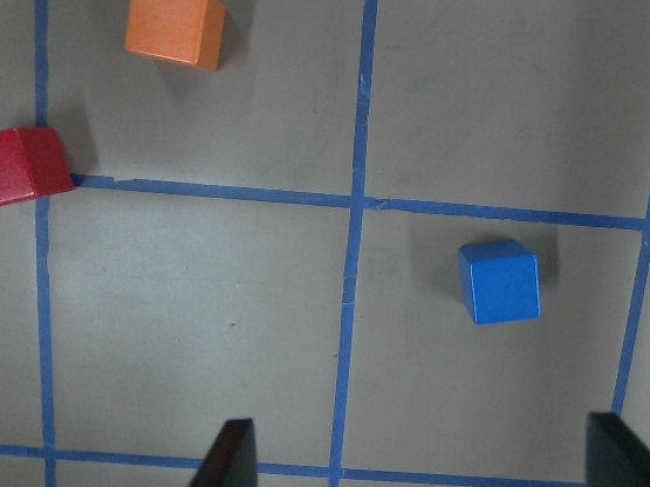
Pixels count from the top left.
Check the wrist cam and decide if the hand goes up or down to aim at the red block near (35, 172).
Up.
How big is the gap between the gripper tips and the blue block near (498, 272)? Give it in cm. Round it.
24 cm.
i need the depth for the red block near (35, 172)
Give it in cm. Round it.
37 cm.
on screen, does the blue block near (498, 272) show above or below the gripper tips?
Above.
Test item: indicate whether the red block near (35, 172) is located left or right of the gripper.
Left.
